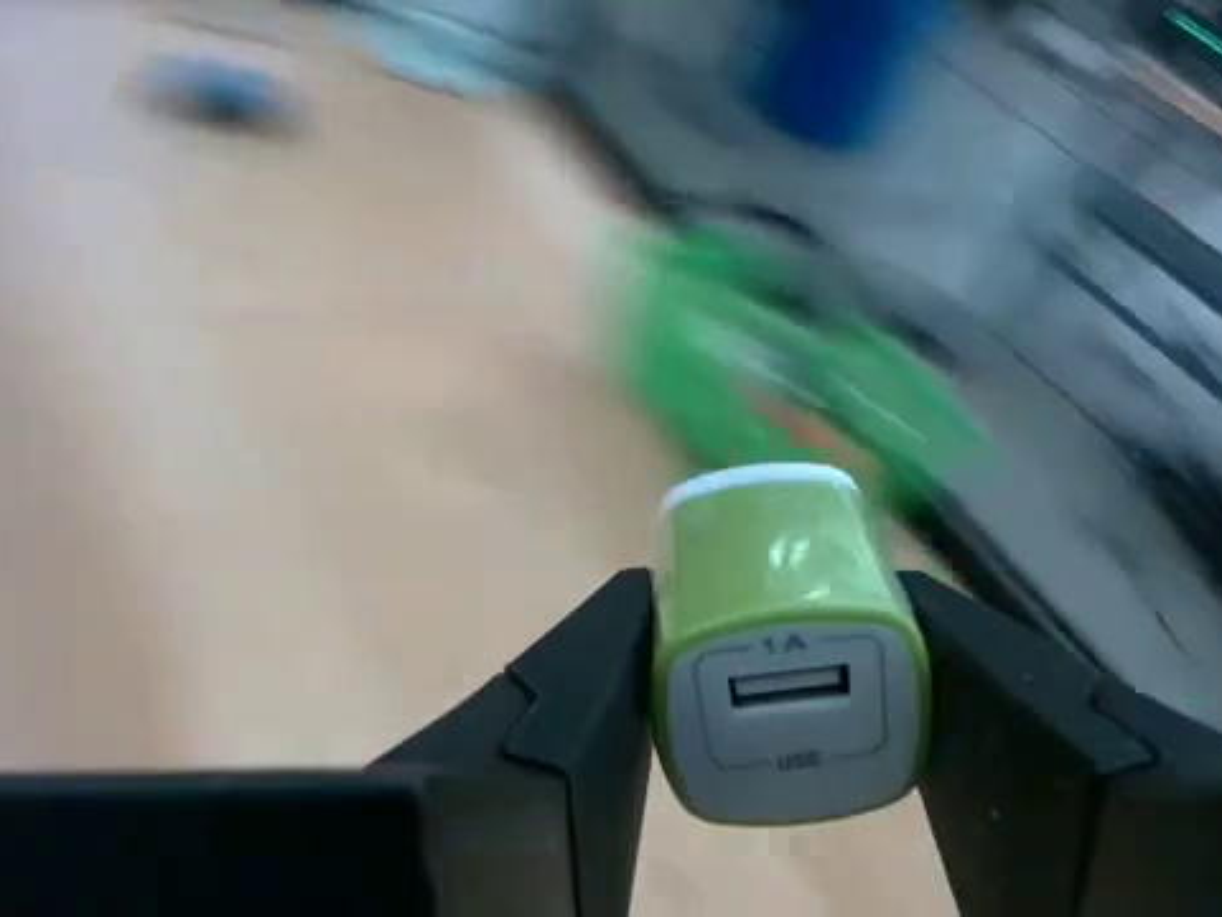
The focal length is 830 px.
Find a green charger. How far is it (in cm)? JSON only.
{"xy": [793, 671], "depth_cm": 8.0}
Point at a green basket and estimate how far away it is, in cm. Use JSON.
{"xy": [757, 373], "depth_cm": 34.3}
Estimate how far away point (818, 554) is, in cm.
8.8
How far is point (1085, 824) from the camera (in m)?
0.060
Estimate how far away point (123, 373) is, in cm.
28.8
